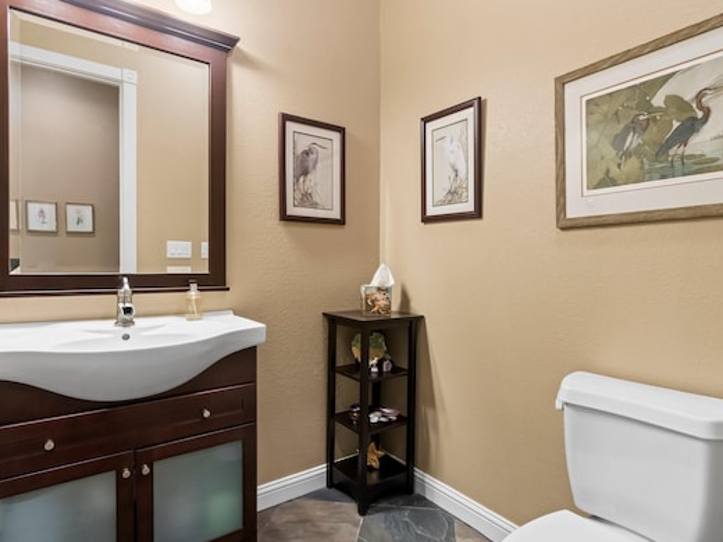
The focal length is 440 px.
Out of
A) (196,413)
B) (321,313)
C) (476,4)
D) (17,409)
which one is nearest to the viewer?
(17,409)

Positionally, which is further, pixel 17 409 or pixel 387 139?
pixel 387 139

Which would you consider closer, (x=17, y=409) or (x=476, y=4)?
(x=17, y=409)

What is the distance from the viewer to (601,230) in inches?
52.9

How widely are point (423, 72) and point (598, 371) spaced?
1482mm

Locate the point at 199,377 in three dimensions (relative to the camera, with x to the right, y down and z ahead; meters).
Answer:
(-0.51, 0.34, 1.45)

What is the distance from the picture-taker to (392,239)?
7.30ft

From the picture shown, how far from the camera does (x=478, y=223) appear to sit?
1.75 m

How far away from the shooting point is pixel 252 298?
6.35ft

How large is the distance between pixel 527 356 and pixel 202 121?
1.56m

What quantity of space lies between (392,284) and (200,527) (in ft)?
3.96

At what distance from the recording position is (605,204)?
4.33 feet

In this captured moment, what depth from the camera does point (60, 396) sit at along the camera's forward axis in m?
1.24

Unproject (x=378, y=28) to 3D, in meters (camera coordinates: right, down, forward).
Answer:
(0.10, -1.26, 2.27)

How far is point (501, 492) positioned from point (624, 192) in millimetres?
1197

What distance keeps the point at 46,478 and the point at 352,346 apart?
49.2 inches

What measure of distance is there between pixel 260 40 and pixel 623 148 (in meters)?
1.52

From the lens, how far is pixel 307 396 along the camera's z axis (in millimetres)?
2105

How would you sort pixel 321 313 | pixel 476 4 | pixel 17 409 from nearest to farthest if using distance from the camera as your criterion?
pixel 17 409 → pixel 476 4 → pixel 321 313

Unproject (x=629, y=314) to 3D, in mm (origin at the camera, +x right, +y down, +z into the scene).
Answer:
(805, 131, 1270)

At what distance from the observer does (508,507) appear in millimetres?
1651

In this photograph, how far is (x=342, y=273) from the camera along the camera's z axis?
7.19 ft

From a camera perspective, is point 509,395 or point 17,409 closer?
point 17,409
